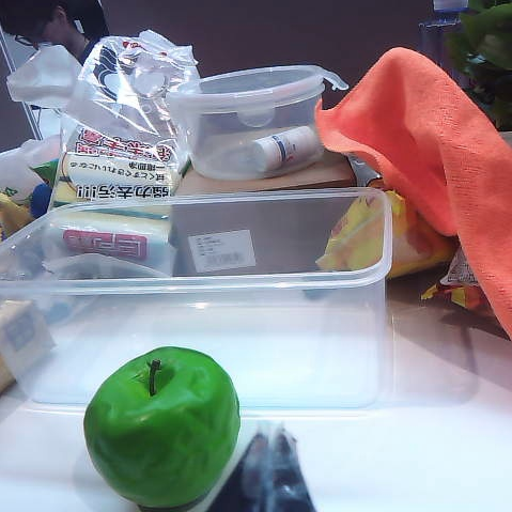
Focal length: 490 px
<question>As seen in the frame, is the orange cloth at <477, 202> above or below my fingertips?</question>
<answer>In the frame, the orange cloth at <477, 202> is above the fingertips.</answer>
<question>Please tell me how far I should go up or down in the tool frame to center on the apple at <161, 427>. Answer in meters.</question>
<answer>Move 0.086 m down.</answer>
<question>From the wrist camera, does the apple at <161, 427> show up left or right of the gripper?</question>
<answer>Left!</answer>
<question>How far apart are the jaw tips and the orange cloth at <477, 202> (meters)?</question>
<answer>It's 0.241 m.</answer>
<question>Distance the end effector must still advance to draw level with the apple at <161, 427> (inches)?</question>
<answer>Looks like 3.8 in.</answer>
